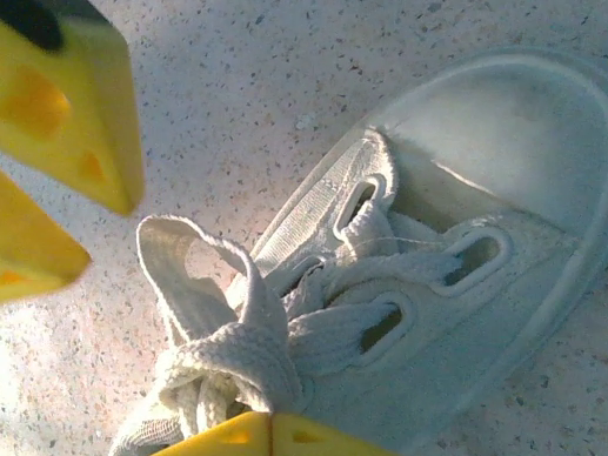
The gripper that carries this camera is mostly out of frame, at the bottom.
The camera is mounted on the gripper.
(1) how much to move the arm left or right and up or down so it lines up with the shoe near (432, 252)
Solution: 0.043m to the right, 0.021m up.
(2) I need the approach-axis distance from the fingertips to the shoe near (432, 252).
Solution: About 0.044m.
